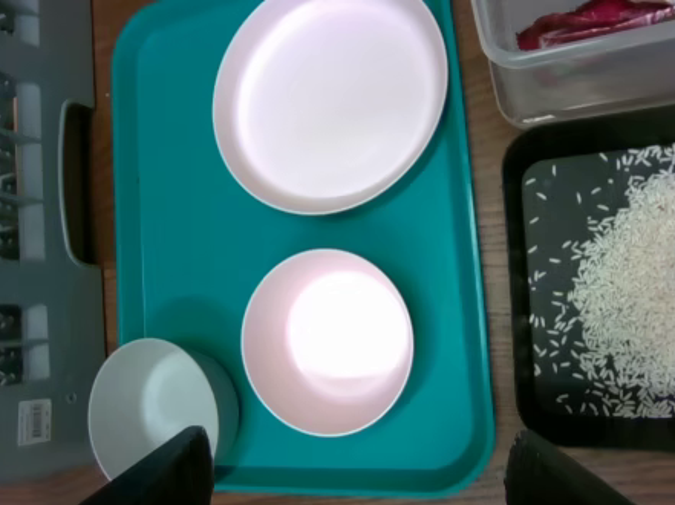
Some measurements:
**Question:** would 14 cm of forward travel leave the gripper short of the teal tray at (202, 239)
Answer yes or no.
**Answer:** Yes

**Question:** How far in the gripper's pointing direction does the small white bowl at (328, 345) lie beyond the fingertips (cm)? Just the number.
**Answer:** 23.1

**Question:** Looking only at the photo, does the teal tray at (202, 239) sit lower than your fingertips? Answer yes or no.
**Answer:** No

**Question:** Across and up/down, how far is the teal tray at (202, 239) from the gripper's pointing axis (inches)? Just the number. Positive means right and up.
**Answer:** (-5.2, -3.0)

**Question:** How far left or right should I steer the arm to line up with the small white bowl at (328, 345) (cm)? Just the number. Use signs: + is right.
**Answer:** -2.2

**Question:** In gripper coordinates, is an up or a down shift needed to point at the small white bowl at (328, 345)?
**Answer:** down

